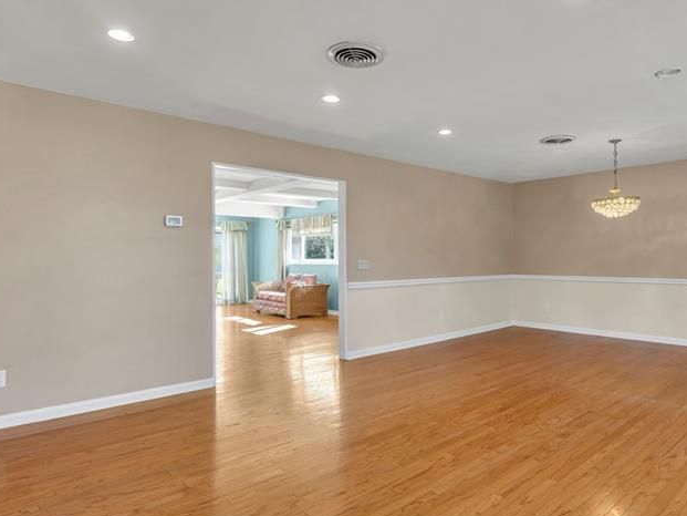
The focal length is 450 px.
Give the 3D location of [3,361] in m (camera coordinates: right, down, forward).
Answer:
(-2.46, 0.76, 3.64)

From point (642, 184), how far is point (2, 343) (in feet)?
24.5

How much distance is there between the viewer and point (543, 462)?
2644 millimetres

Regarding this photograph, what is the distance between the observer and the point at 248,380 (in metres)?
4.80

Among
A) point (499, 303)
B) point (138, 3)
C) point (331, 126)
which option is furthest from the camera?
point (499, 303)

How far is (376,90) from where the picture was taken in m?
3.54

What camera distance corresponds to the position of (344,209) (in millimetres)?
5556

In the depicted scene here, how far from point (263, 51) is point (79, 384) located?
117 inches

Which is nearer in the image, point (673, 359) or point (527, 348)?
point (673, 359)

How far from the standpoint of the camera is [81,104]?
392cm

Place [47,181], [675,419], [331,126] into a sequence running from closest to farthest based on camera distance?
[675,419]
[47,181]
[331,126]

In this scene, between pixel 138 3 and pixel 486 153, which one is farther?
pixel 486 153

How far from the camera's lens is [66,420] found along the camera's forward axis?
375 centimetres

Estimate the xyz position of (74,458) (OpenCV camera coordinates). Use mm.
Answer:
(-1652, 1254, 3056)

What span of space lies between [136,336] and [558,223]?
6.29m

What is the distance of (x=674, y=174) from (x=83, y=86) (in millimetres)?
6912

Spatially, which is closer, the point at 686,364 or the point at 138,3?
the point at 138,3

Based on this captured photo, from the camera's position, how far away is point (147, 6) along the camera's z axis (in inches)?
96.3

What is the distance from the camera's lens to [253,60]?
3.07 m

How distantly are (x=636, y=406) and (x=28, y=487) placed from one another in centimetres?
422

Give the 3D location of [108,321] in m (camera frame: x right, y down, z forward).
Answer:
(-1.92, 0.53, 4.03)

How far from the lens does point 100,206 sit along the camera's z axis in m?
4.00

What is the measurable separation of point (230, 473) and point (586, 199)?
6.43 metres
